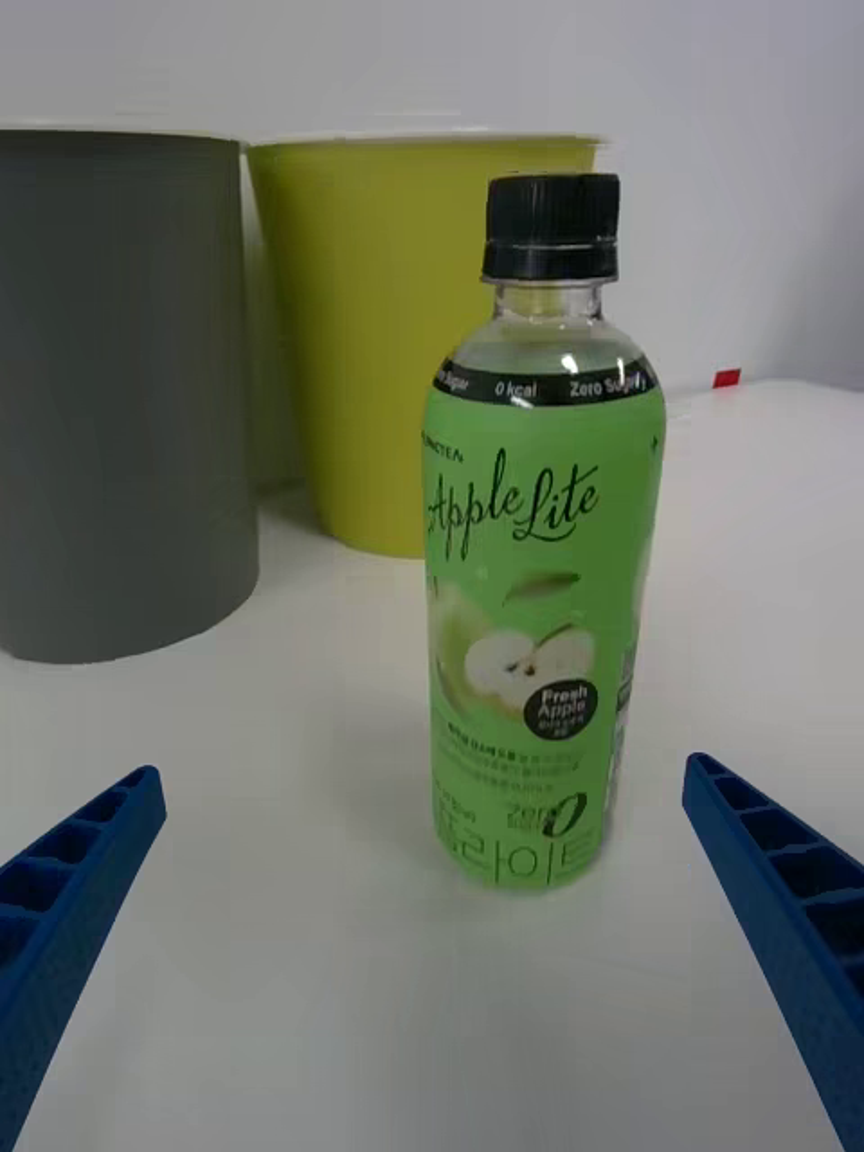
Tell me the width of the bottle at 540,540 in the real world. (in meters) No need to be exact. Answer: The bottle at 540,540: about 0.06 meters.
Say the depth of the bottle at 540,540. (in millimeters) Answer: Around 167 millimeters.
